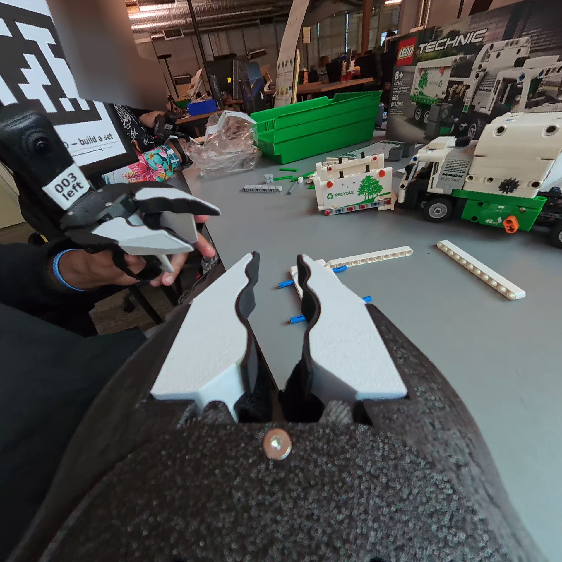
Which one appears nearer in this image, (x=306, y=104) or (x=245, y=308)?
(x=245, y=308)

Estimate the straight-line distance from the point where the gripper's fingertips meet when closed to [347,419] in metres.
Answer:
0.108

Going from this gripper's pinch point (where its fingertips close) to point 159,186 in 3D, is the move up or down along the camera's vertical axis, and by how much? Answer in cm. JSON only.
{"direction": "up", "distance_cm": 8.5}

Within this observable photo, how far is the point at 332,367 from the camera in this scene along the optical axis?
0.228 ft

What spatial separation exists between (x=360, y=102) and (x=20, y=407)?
0.750 metres

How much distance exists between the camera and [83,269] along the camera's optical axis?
30.7cm

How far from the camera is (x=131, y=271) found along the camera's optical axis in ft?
0.831

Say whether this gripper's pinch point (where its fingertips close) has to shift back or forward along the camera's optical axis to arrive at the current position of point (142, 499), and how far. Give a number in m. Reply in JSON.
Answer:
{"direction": "back", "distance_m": 0.110}

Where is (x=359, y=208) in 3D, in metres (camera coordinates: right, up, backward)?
(0.109, 0.101, -0.328)

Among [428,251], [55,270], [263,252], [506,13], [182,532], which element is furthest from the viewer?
[506,13]

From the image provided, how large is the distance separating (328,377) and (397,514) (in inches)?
1.19

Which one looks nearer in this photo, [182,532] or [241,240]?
[182,532]

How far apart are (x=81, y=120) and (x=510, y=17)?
74.4 centimetres

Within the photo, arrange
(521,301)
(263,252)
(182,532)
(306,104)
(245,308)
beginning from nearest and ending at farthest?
(182,532) → (245,308) → (521,301) → (263,252) → (306,104)

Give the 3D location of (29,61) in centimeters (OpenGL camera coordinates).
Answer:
(-40.6, 35.5, -38.0)

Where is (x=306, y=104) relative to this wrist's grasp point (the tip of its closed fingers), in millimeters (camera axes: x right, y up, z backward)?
(78, 511, -548)

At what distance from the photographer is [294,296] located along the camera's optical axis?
22.6 cm

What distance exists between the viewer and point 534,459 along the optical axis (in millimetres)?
114

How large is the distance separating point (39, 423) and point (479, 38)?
747mm

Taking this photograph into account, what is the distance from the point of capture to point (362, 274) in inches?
9.26

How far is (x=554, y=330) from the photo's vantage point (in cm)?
16.1

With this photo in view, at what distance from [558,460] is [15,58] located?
2.408ft

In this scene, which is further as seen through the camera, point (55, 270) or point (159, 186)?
point (55, 270)

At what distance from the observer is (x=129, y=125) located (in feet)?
2.918

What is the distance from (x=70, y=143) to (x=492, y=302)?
67.2cm

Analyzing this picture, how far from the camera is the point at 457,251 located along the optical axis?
0.227 m

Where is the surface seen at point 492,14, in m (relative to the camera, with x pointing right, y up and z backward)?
(0.328, 0.413, -0.365)
